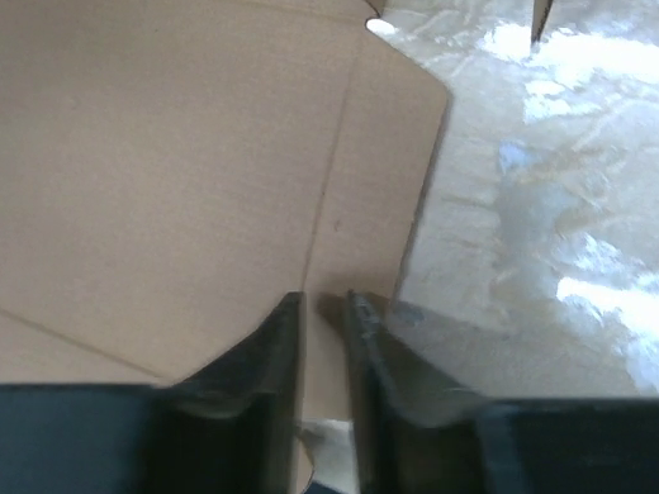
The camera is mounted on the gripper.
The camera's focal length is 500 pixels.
Prompt: Distance of the point at (62,77) from the lens, in centimetres? Return JSON.
Response: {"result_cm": 17.7}

Prompt: What's the camera's distance to the point at (629,278), in centimetres? Return JSON.
Response: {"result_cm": 12.7}

Prompt: Checking: how far is the point at (221,151) from my camera right now, in centimetres? Return JSON.
Response: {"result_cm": 16.1}

Prompt: Is the point at (501,256) nearer to the point the photo was taken from than the point at (302,284)? Return JSON.
Response: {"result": true}

